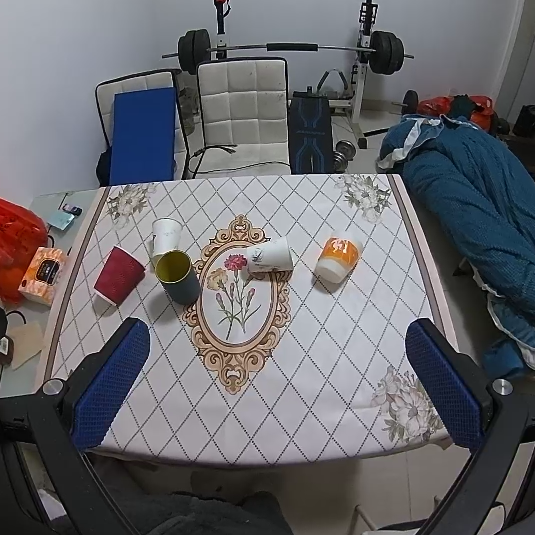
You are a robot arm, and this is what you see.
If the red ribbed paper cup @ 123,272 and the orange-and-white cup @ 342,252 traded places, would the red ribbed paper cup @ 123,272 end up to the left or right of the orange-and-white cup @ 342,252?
right
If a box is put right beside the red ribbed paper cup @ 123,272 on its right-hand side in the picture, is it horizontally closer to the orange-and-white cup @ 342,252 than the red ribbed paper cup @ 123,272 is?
yes
